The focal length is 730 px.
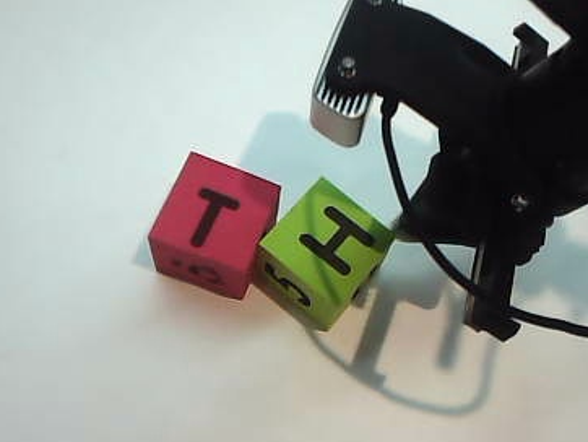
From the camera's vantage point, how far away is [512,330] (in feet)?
0.98

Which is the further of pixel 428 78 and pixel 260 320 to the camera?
pixel 260 320

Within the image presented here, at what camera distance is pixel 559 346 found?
1.356 ft

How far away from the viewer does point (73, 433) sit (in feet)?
1.25

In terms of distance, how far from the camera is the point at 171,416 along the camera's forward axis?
0.39 metres

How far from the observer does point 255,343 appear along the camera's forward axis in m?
0.40

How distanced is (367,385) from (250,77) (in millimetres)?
202

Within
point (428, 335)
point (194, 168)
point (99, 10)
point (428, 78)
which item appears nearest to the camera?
point (428, 78)

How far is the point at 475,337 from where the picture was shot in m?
0.41

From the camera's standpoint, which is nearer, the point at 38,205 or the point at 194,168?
the point at 194,168

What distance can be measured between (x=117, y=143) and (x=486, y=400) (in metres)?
0.26

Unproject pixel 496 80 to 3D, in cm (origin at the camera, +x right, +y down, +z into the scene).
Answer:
(8.1, -5.7, 29.0)

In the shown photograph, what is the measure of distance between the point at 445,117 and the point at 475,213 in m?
0.06

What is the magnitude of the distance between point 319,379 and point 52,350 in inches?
5.37

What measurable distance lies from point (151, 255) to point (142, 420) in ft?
0.29

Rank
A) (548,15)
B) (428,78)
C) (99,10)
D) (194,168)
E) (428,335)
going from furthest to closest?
(99,10)
(428,335)
(194,168)
(428,78)
(548,15)

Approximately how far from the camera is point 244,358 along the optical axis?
1.313 feet

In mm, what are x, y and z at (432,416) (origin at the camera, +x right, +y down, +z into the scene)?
(75, 106, 395)

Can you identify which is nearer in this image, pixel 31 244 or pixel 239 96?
pixel 31 244

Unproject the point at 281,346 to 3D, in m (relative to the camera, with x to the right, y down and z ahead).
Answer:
(-0.006, 0.068, 0.404)

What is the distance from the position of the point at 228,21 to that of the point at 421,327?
229 mm

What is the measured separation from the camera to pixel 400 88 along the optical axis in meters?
0.28

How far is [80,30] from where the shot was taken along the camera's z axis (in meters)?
0.47
